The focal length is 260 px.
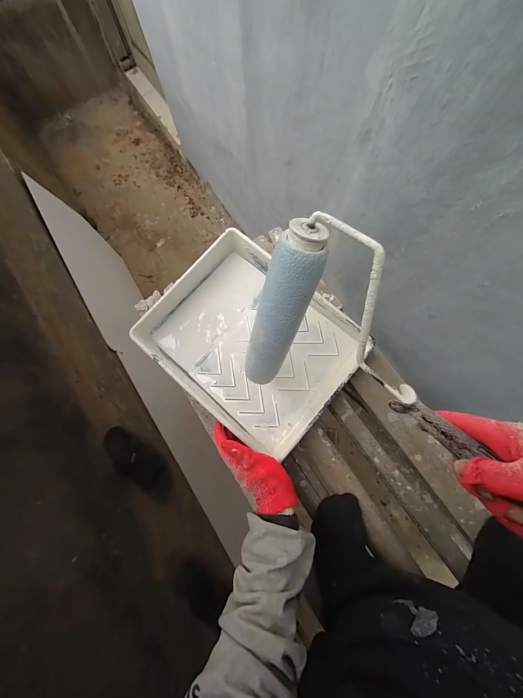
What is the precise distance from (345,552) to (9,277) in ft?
4.492

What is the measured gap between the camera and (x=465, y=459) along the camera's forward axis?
21.8 cm

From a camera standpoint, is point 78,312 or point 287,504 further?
point 78,312

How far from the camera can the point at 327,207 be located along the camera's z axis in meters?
0.779

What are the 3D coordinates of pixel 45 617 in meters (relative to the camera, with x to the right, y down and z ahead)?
(-0.389, 0.483, 0.463)

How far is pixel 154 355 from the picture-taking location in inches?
17.97

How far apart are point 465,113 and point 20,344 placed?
116.3 cm

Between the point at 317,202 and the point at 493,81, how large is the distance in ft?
1.690

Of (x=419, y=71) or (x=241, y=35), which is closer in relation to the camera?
(x=419, y=71)

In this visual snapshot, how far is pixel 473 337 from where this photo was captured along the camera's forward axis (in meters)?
0.614

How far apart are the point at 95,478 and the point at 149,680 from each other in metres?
0.461

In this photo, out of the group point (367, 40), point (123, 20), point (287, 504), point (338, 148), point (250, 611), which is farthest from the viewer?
point (123, 20)

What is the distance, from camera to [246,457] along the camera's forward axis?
1.233 feet

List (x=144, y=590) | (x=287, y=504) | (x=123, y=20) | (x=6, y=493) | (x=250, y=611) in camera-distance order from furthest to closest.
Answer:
(x=123, y=20), (x=144, y=590), (x=6, y=493), (x=287, y=504), (x=250, y=611)

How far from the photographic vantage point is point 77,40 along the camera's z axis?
1716mm

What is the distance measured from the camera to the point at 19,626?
0.429m

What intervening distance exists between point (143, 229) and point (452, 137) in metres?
1.807

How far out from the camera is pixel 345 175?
650mm

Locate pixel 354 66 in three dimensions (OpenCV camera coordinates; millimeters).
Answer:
(172, -523, 478)

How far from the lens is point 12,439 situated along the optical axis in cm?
60.4

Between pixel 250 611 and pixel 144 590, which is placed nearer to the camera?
pixel 250 611

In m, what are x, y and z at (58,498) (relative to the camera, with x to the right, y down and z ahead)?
(-0.483, 0.355, 0.613)

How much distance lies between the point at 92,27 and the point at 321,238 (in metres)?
2.721
